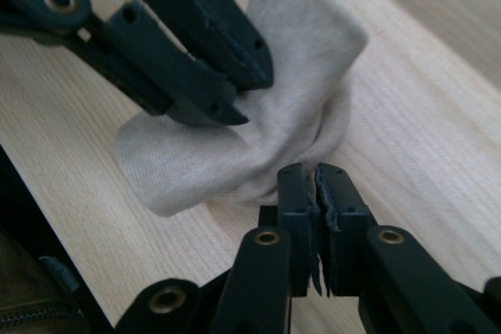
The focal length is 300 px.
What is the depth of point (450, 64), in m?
0.126
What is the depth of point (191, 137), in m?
0.091
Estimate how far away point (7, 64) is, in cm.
14.2
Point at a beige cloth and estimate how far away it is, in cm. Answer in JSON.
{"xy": [188, 164], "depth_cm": 9.0}
